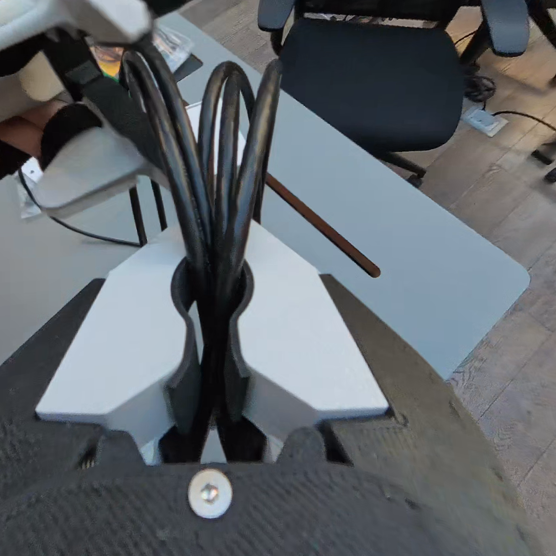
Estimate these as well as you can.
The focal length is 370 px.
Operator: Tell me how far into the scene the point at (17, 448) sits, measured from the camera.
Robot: 5.6 cm
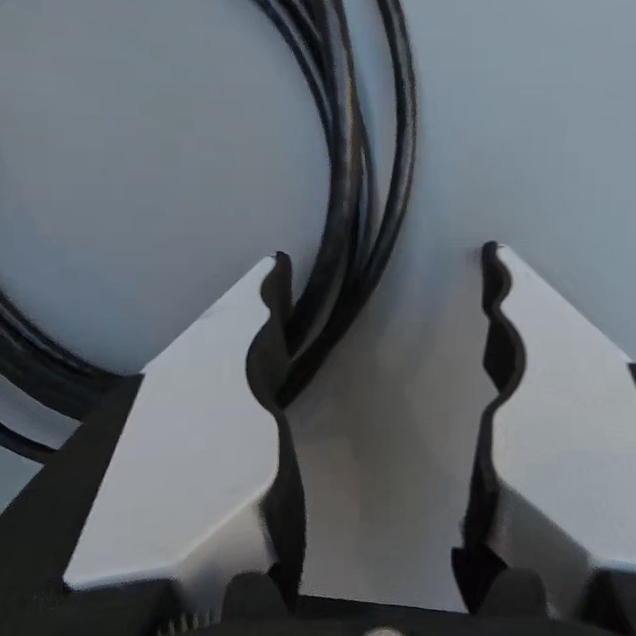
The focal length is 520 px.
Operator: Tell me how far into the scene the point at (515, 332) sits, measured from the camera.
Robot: 9.6 cm
